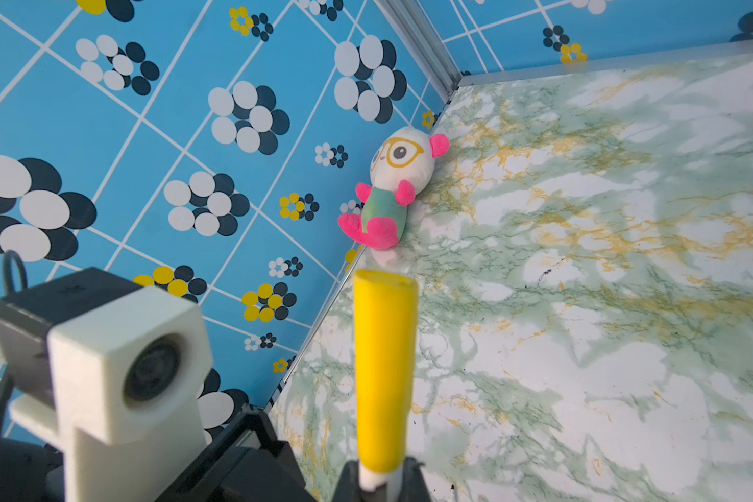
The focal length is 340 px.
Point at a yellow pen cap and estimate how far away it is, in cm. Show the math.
Position in the image: (385, 294)
Opposite edges: (355, 371), (413, 371)
Size in pixels = 413 - 355 = 58 px
Actual size ~ 1.1 cm
Distance = focal length * actual size / size in pixels = 340 * 1.1 / 58 = 6.4 cm
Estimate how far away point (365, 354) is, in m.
0.064
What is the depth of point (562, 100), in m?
0.449
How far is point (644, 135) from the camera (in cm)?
35.9
